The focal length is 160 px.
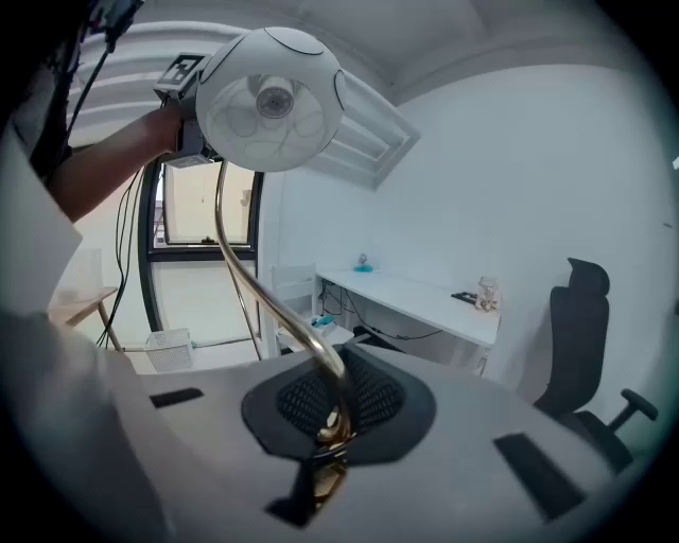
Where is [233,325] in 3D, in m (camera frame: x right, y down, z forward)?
(-0.986, 0.519, 1.255)

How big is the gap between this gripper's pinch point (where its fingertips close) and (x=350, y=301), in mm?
1307

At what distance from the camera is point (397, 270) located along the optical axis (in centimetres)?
137.5

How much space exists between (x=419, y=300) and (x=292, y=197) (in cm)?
109.0

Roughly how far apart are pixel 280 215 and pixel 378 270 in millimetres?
1013

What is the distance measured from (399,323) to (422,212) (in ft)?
3.00

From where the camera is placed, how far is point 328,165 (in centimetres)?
121.4

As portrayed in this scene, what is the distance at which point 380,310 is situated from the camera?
1393 mm

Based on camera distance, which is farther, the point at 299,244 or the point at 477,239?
the point at 299,244

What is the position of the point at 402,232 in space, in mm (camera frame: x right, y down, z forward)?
(522, -307, 1309)

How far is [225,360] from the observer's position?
104.5 cm

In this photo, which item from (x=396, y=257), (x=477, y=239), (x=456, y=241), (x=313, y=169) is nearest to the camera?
(x=477, y=239)

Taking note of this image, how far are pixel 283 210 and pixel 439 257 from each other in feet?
3.88

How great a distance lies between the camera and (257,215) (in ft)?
4.00

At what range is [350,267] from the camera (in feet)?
5.04

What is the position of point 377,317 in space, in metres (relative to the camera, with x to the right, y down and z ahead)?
(0.326, 0.457, 1.427)

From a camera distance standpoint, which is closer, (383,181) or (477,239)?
(477,239)

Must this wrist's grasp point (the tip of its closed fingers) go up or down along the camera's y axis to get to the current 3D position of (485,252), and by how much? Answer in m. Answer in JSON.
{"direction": "up", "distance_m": 0.149}

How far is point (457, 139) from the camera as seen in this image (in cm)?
81.6

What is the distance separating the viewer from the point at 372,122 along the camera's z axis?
40.51 inches

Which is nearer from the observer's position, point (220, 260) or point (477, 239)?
point (477, 239)

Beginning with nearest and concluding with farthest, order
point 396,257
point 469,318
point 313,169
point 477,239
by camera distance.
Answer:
1. point 469,318
2. point 477,239
3. point 313,169
4. point 396,257

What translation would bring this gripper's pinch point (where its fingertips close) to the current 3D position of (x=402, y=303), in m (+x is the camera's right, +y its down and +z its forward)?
(0.295, 0.116, 0.616)

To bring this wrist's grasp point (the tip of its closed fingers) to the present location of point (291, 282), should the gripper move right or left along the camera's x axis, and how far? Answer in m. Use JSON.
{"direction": "left", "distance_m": 0.344}

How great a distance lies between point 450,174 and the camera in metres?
0.92

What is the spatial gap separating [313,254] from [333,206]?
447 millimetres

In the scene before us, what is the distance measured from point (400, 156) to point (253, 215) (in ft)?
4.64
